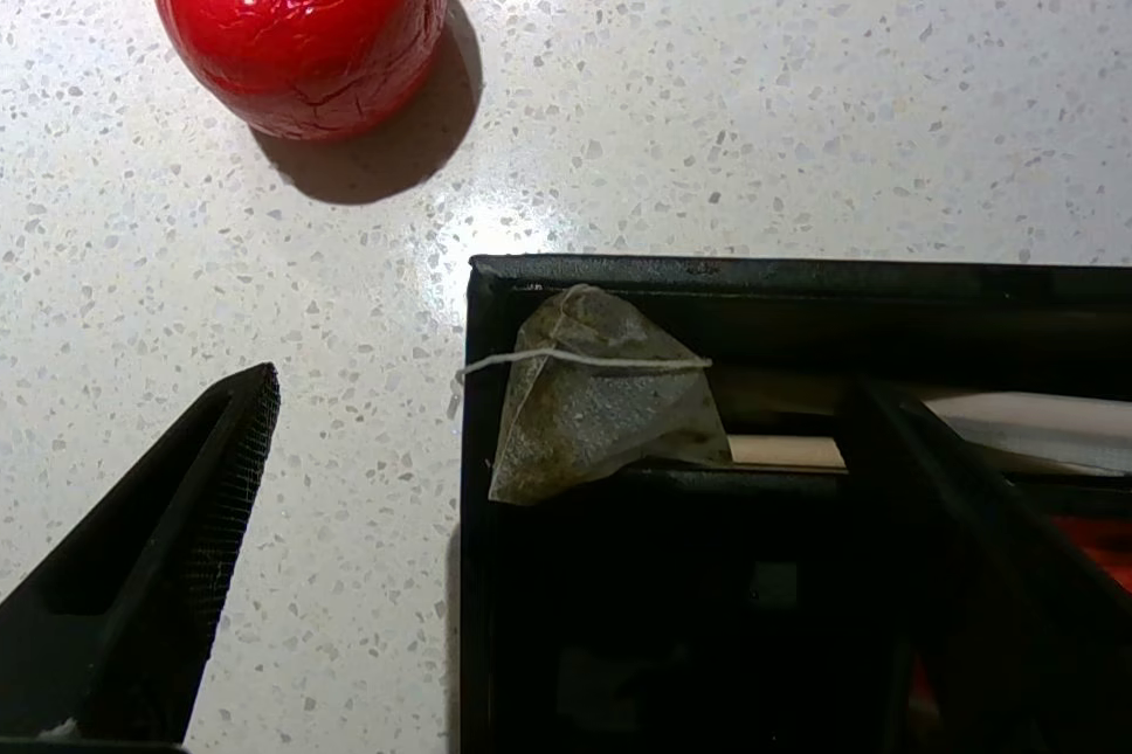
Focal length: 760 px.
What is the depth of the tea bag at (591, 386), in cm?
13.2
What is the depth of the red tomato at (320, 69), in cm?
19.2
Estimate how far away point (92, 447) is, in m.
0.242
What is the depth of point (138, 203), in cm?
23.9
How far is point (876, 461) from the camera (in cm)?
11.0
